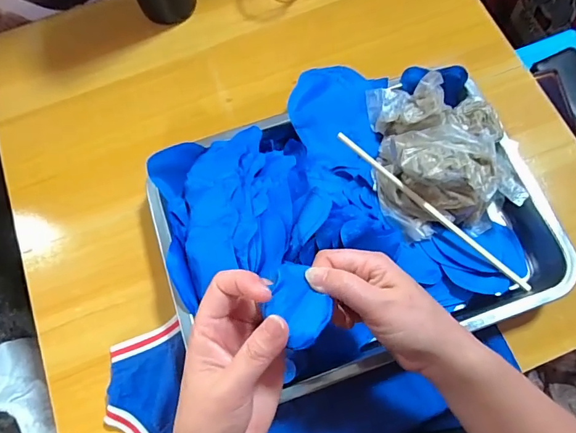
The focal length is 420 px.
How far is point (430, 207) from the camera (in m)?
0.382
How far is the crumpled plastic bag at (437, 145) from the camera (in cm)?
40.0
